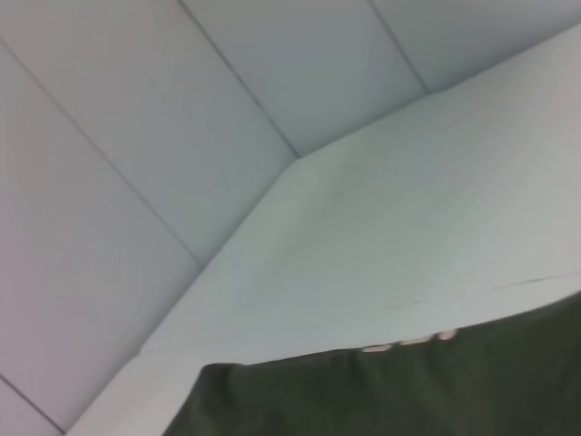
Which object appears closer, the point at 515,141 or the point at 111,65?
the point at 515,141

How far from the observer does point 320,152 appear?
1263 millimetres

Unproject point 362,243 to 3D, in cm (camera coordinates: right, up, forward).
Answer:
(9.2, -3.3, 73.8)

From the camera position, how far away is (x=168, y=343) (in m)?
0.923

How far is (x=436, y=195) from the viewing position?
70.7 centimetres

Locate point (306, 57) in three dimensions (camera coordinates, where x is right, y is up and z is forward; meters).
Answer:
(0.032, 0.319, 1.154)

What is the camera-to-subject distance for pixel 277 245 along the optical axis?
0.953 m

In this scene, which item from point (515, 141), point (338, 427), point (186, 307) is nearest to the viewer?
point (338, 427)

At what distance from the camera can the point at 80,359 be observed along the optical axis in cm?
96.2

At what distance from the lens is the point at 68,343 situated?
3.127ft

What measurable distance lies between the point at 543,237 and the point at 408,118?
555 millimetres

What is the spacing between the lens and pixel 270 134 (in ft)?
4.337

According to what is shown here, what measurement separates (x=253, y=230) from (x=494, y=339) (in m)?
0.714

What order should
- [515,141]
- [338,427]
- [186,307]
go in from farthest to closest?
[186,307] → [515,141] → [338,427]

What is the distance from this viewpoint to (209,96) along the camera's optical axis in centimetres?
124.0

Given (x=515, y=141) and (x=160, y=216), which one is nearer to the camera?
(x=515, y=141)

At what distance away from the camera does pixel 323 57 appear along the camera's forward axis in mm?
1131

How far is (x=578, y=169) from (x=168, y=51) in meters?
0.882

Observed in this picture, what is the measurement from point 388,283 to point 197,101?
0.747m

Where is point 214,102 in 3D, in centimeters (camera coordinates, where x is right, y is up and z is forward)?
(-16.4, 24.8, 124.5)

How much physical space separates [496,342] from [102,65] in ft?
2.998

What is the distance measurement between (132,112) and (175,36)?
8.19 inches

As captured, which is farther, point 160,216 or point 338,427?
point 160,216
